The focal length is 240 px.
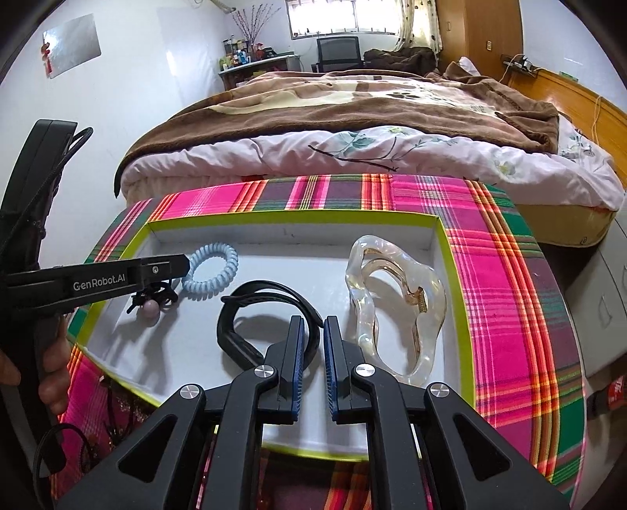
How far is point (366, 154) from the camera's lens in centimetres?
45.3

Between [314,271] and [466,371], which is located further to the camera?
[314,271]

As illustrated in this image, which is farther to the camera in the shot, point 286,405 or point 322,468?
point 322,468

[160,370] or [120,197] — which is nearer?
[160,370]

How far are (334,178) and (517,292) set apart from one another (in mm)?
221

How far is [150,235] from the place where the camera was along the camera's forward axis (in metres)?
0.218

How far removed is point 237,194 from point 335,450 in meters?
0.270

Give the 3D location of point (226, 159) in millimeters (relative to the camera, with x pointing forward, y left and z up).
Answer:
(527, 208, 254)

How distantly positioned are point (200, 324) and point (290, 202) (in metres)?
0.150

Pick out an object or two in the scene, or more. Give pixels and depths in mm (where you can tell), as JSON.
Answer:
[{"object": "brown blanket", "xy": [372, 102], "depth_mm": 642}, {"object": "light blue spiral hair tie", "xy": [214, 271]}, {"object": "plaid cloth", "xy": [521, 314]}, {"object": "pink bead", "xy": [151, 308], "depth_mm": 162}]

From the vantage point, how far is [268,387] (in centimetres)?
7.0

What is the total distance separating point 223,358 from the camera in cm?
14.2

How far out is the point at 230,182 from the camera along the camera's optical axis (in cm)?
57.5

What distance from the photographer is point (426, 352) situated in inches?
3.89

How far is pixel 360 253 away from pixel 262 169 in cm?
46.6

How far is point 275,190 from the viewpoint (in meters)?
0.264

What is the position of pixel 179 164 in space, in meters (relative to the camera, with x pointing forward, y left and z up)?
(0.541, 0.356, 0.267)

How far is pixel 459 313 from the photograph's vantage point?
0.113m
